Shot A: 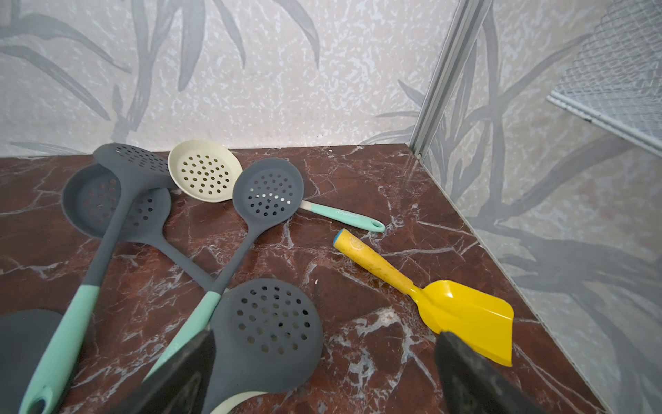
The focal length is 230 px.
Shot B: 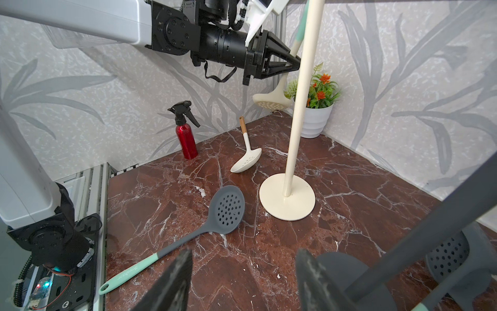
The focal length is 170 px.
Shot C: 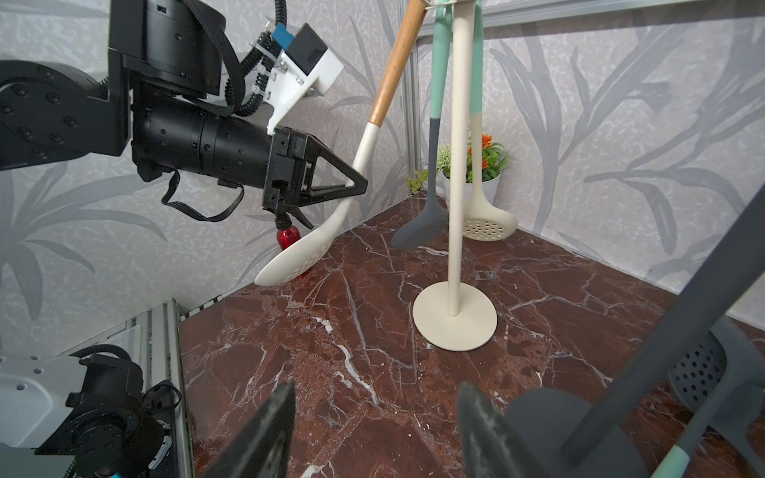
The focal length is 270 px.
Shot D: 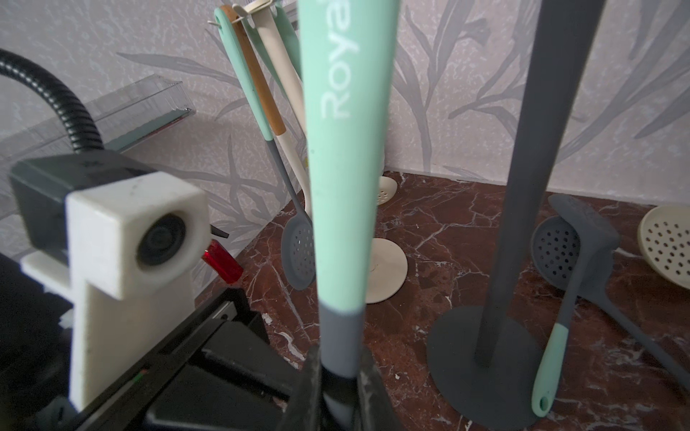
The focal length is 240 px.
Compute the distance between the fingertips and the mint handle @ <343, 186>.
0.072 m
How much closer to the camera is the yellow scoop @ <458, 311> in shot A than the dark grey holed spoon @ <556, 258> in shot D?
0.096 m
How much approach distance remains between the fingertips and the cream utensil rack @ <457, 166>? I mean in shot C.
0.265 m
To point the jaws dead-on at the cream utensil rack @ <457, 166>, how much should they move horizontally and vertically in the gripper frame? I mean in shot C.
Right by 0.098 m and up by 0.018 m
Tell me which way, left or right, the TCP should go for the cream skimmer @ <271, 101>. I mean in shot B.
Right
